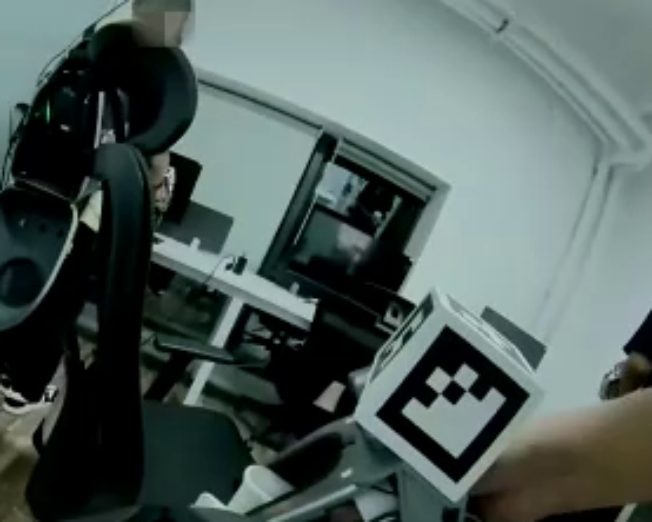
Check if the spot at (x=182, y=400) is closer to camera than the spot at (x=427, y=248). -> yep
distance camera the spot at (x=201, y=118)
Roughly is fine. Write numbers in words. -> seven feet
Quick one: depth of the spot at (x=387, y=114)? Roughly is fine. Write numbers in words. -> seven feet
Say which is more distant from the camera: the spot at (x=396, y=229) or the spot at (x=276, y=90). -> the spot at (x=396, y=229)
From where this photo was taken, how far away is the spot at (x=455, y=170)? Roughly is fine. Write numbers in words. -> eight feet
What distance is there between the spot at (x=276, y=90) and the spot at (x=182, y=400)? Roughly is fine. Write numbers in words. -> six feet
